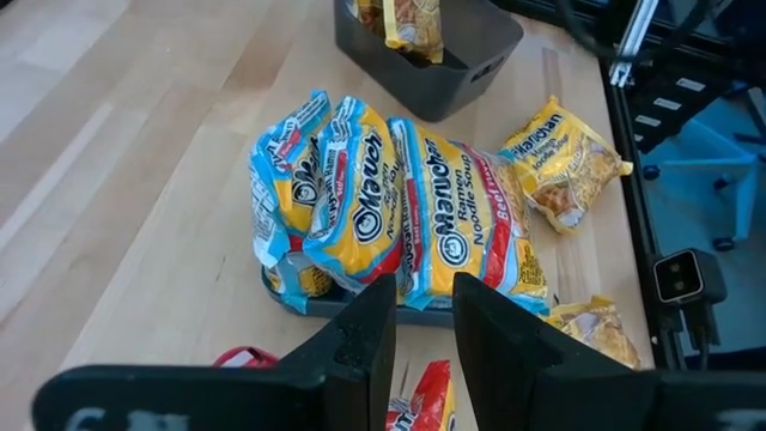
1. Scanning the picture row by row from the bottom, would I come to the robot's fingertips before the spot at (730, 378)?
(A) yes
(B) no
B
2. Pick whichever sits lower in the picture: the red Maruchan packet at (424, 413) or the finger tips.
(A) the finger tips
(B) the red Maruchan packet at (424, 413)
B
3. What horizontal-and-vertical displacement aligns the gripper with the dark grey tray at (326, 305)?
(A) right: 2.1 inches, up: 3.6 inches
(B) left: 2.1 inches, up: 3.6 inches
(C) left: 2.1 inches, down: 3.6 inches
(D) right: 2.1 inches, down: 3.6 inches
C
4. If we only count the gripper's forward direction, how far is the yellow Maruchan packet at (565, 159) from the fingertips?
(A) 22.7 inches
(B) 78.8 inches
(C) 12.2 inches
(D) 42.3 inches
C
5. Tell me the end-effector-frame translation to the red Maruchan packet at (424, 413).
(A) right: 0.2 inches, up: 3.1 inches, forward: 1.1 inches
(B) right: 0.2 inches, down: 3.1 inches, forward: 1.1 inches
B
